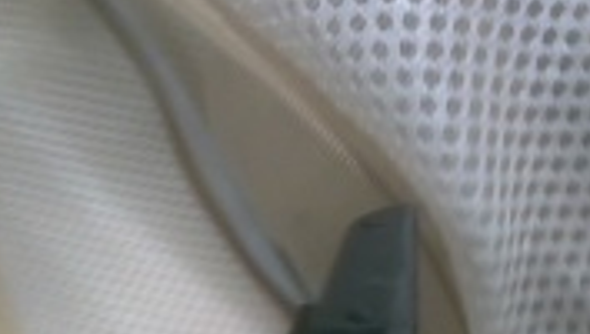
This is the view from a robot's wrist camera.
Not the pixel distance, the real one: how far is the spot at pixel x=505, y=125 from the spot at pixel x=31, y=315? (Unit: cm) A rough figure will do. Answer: 16
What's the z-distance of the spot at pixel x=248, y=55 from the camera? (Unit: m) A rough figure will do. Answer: 0.18
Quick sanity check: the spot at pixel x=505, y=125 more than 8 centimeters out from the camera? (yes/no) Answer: Yes
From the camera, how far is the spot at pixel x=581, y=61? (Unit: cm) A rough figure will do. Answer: 13
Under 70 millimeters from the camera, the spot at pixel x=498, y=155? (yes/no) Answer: No
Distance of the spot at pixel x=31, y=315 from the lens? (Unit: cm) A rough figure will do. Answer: 23
